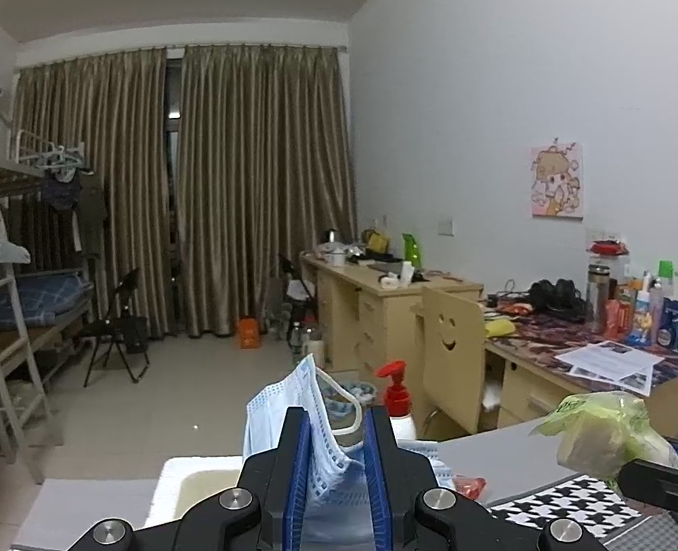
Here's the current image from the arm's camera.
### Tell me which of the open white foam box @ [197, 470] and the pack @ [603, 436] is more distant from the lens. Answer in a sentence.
Comparing the pack @ [603, 436] and the open white foam box @ [197, 470], the more distant object is the open white foam box.

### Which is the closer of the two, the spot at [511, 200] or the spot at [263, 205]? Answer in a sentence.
From the camera's viewpoint, the closer of the spot at [511, 200] and the spot at [263, 205] is the spot at [511, 200].

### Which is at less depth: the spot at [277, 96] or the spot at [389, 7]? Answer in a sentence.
For the spot at [277, 96] versus the spot at [389, 7], closer to the camera is the spot at [389, 7].

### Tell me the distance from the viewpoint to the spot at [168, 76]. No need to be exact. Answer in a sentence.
As far as I can tell, the spot at [168, 76] is 3.4 meters from the camera.

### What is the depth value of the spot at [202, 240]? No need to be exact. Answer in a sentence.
The spot at [202, 240] has a depth from the camera of 3.6 meters.

